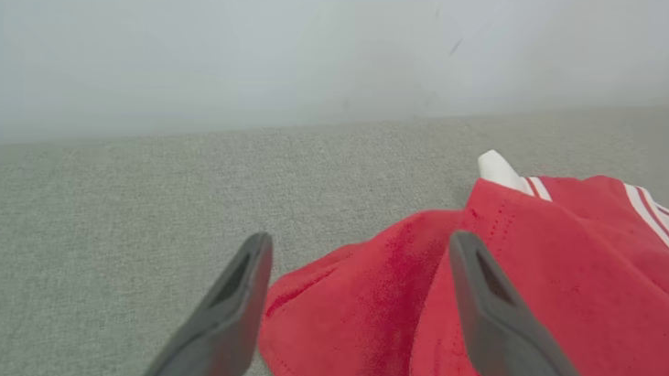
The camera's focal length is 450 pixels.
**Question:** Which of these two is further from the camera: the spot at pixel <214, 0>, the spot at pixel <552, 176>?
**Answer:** The spot at pixel <214, 0>

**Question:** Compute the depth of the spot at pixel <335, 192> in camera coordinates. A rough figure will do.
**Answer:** About 28 cm

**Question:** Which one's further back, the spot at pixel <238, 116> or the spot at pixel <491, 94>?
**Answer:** The spot at pixel <491, 94>

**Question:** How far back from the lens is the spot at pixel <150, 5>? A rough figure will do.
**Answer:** About 40 cm

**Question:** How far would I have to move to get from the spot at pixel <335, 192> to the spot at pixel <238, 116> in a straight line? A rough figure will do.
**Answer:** About 24 cm

